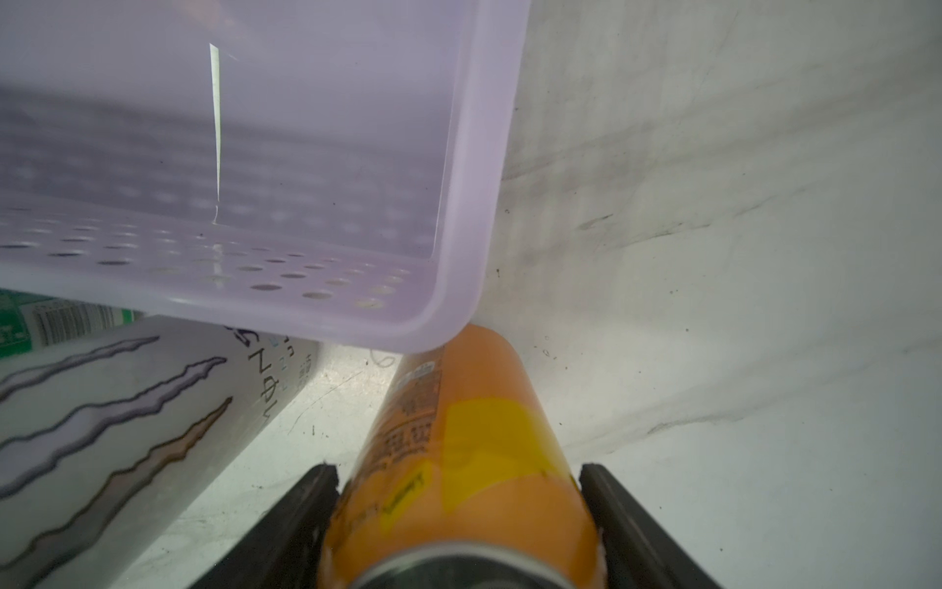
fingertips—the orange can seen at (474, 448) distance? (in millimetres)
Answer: Looks like 29 mm.
